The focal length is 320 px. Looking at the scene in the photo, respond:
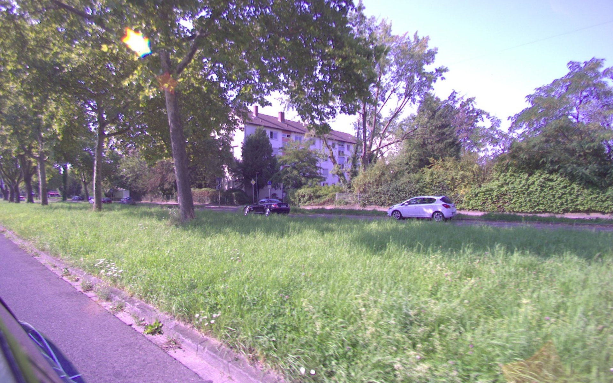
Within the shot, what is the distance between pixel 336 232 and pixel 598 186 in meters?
18.9

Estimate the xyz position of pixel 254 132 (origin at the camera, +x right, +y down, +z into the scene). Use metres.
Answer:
(-7.25, -8.63, 48.85)

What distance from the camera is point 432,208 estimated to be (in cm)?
1809

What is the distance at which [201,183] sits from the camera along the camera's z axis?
52631 millimetres

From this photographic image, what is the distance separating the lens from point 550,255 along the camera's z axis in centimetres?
525

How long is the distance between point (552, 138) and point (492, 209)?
5.55m

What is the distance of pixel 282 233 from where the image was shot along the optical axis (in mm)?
8505

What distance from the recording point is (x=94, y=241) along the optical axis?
25.5ft

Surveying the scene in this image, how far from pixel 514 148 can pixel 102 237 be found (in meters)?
23.6

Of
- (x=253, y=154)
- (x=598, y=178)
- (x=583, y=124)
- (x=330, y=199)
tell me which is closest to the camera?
(x=583, y=124)

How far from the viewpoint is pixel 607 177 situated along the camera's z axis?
1882cm

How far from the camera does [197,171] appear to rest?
52.8m

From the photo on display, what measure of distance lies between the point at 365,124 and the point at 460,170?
8838mm

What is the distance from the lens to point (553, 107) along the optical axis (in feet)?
58.9

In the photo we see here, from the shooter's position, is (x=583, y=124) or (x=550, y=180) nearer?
(x=583, y=124)

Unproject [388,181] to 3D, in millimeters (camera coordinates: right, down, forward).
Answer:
(7394, -738, 27317)

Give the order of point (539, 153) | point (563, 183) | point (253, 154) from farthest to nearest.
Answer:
point (253, 154) → point (539, 153) → point (563, 183)

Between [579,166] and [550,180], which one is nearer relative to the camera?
[579,166]

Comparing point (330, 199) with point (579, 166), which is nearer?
point (579, 166)

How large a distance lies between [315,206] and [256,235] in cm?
2463

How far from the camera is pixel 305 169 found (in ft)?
126

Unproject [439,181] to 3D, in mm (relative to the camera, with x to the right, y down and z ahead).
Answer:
(10521, -656, 24384)

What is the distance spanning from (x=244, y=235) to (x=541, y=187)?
2050 centimetres
